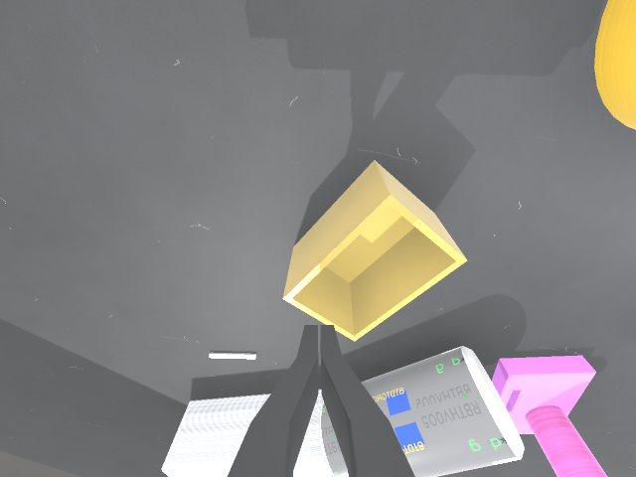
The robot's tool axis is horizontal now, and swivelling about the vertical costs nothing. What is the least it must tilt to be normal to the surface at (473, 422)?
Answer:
Roughly 44 degrees
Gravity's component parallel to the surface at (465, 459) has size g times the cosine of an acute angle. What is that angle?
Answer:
Roughly 79 degrees
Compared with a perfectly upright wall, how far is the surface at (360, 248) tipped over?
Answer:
Roughly 90 degrees
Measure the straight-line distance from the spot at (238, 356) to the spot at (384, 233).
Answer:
Roughly 15.3cm
